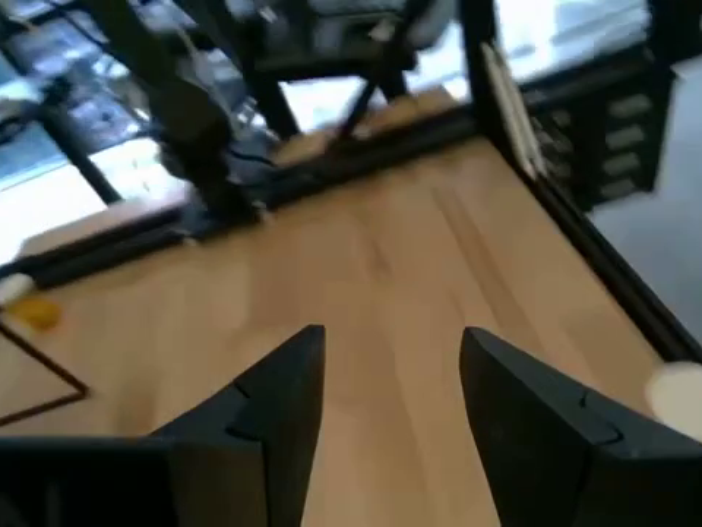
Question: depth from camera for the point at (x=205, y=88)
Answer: 54.8 centimetres

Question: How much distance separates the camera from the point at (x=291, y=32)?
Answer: 87.8 centimetres

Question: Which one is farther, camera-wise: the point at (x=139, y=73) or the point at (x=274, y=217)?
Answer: the point at (x=274, y=217)

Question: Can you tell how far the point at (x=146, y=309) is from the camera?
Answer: 57.1 centimetres

